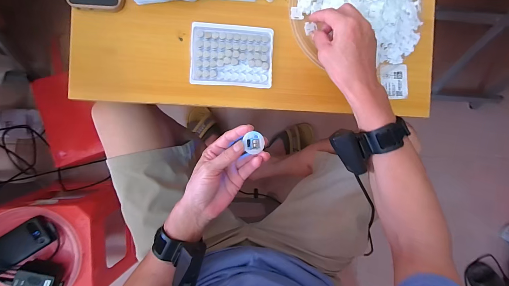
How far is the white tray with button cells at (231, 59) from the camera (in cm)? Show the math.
Opposite edges: (190, 55), (272, 55)
Real span ≈ 13.3 cm
Apparent span = 272 - 190 = 82 px
Focal length ≈ 240 px
Depth = focal length * real span / apparent span = 240 * 13.3 / 82 = 38.9 cm
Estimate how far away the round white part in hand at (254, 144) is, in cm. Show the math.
Opposite edges: (253, 130), (253, 155)
Real span ≈ 3.5 cm
Apparent span = 155 - 130 = 25 px
Depth = focal length * real span / apparent span = 240 * 3.5 / 25 = 33.6 cm
